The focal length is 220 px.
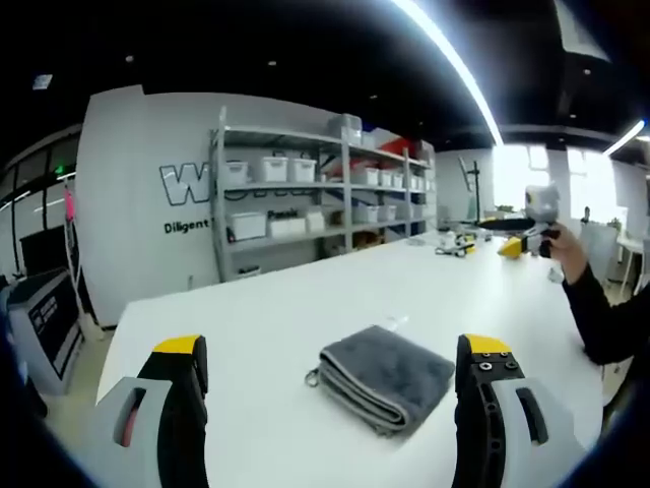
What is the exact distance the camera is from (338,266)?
0.99 m

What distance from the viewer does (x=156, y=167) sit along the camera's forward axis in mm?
1705

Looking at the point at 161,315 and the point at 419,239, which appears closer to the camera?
the point at 161,315

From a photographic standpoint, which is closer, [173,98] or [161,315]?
[161,315]

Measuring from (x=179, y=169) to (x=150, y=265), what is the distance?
113.1cm

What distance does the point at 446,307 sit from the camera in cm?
53.5

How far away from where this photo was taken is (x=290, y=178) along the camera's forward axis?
2195mm

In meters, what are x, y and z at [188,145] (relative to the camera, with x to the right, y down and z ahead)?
(-1.622, -1.117, 1.921)

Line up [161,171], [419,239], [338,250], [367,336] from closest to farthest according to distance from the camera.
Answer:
[367,336], [419,239], [161,171], [338,250]

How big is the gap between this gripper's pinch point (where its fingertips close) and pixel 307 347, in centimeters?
34.7

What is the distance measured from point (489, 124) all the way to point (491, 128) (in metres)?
0.25

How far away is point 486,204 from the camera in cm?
457.3

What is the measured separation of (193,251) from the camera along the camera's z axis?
7.036ft

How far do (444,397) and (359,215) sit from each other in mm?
3183

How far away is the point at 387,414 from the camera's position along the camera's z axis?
0.20 metres

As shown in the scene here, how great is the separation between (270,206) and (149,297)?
76.55 inches

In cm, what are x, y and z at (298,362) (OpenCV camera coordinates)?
(-6.0, 23.3, 37.1)

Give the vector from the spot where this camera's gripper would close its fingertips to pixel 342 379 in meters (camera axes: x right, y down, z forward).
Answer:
(0.023, 0.150, 0.145)

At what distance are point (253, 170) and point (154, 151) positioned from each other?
124.3cm

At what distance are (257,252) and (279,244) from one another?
1.115ft

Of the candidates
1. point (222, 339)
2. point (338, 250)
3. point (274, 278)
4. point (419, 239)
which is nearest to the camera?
point (222, 339)

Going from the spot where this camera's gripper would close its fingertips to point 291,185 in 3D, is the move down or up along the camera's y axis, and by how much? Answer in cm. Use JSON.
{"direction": "up", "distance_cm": 63.2}

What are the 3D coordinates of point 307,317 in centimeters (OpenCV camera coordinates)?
(-5.7, 20.0, 55.0)

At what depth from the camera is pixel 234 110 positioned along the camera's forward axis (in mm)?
2197

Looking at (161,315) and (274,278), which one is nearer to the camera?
(161,315)

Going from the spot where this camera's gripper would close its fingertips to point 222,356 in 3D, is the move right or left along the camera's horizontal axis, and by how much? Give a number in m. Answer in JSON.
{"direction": "left", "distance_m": 0.221}

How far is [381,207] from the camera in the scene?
3487 millimetres
